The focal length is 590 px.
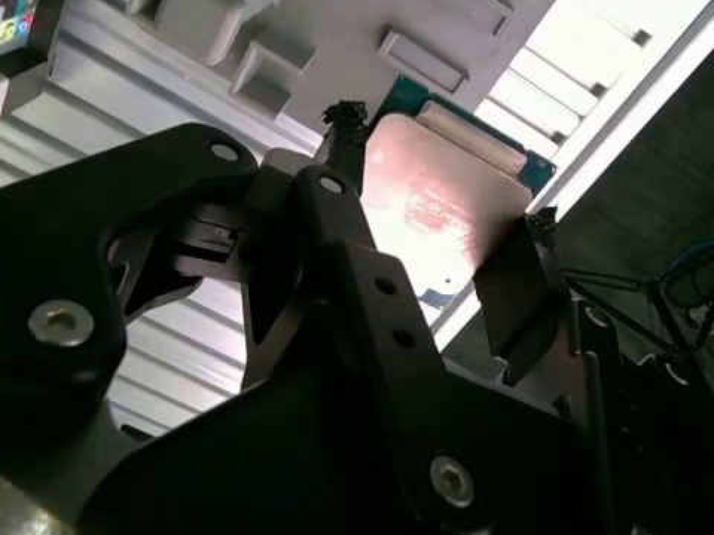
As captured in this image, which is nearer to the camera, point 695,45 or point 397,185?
point 397,185

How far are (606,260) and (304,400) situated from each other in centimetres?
145.8

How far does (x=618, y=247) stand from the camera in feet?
4.506

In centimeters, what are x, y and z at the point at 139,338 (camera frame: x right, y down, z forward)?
(-19.0, 6.1, 53.1)

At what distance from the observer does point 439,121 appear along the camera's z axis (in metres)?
0.132

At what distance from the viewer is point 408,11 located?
34.8cm

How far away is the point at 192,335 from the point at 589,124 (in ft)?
1.194

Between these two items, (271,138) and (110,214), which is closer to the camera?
(110,214)

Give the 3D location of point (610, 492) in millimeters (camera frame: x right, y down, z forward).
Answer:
(31, 27, 71)

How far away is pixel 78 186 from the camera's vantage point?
0.084 meters

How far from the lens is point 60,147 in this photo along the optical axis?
0.436 meters

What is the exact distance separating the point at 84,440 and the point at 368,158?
3.52 inches

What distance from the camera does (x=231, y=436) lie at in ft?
0.217

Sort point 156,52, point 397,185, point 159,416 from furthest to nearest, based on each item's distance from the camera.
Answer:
point 159,416
point 156,52
point 397,185

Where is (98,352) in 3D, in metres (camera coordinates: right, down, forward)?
(-0.027, 0.009, 0.065)

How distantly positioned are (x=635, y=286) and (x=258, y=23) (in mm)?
1202

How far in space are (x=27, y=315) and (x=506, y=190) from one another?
10.6 centimetres

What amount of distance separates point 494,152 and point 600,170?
0.298m

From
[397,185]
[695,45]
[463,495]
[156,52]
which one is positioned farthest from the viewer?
[156,52]

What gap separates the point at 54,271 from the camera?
2.78 inches

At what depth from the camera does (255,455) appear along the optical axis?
0.214ft

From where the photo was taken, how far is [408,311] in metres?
0.084

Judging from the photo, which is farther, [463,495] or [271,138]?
[271,138]
